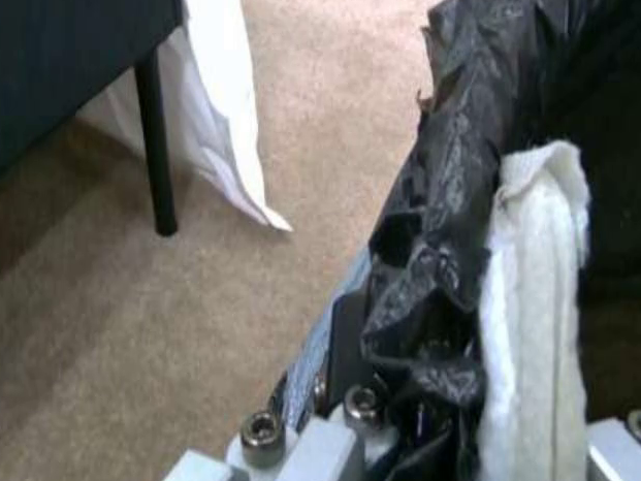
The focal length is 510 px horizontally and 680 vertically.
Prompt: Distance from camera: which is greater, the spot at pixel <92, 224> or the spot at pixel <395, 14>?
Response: The spot at pixel <395, 14>

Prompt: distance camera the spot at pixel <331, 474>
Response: 8.1 centimetres

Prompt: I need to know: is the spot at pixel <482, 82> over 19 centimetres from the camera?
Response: Nope

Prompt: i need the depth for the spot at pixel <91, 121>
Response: 72.7 centimetres

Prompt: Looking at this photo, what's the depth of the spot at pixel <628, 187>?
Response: 17.6 centimetres

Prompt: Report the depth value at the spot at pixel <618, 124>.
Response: 16.0 centimetres

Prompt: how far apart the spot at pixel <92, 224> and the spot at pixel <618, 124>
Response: 60.5 centimetres

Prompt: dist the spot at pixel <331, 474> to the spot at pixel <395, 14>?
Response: 110.0 centimetres

